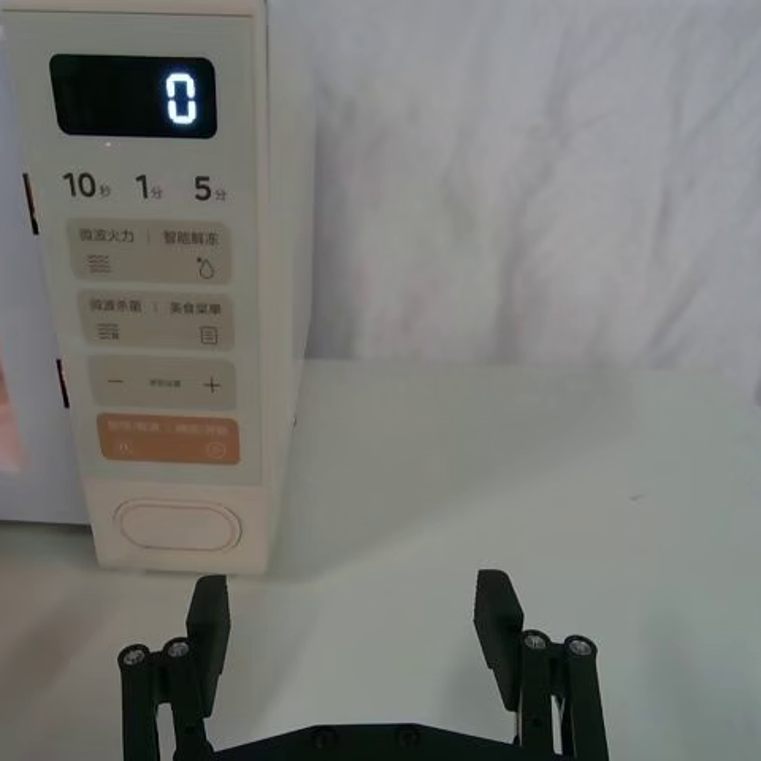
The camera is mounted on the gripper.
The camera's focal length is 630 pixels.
### Tell me the actual length of the button.
Approximately 2 in

### In this picture, how far from the camera is the button?
Approximately 11 in

### So how far away from us is the display in this picture?
Approximately 8 in

